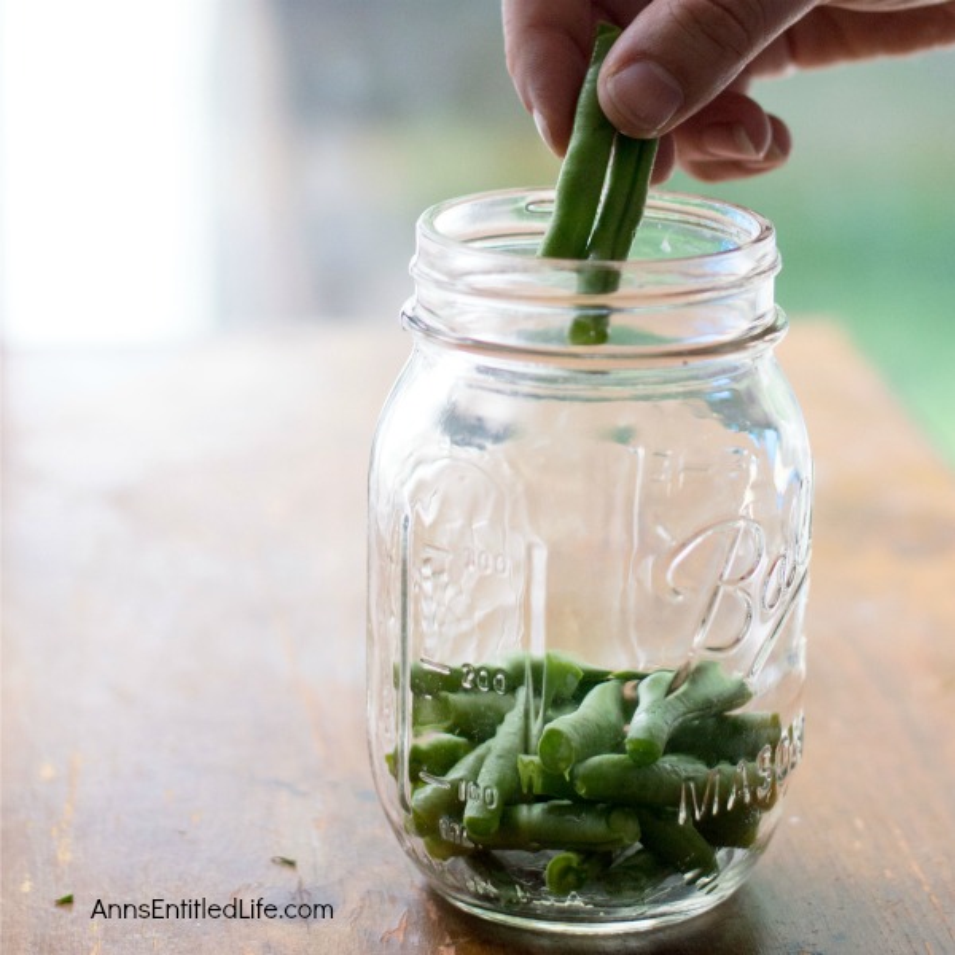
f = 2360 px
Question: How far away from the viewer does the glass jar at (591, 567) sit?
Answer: approximately 43.8 centimeters

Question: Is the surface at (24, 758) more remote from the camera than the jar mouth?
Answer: yep

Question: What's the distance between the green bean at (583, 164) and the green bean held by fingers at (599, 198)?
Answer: approximately 0.7 centimeters

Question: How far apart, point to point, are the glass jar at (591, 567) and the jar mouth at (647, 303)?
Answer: approximately 5.4 centimeters

